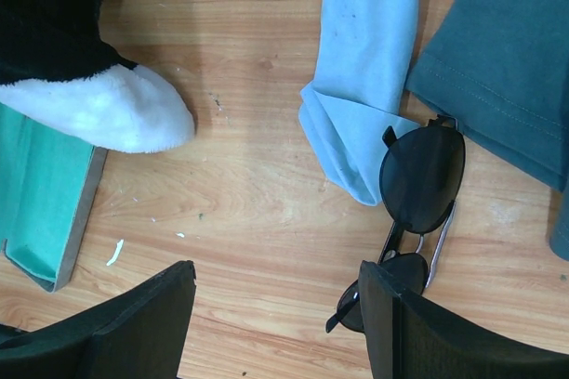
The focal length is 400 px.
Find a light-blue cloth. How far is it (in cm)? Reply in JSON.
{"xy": [350, 97], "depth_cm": 22.6}
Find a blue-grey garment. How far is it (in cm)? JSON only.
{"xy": [556, 76], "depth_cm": 19.6}
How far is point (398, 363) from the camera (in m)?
0.10
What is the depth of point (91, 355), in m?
0.07
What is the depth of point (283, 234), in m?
0.28
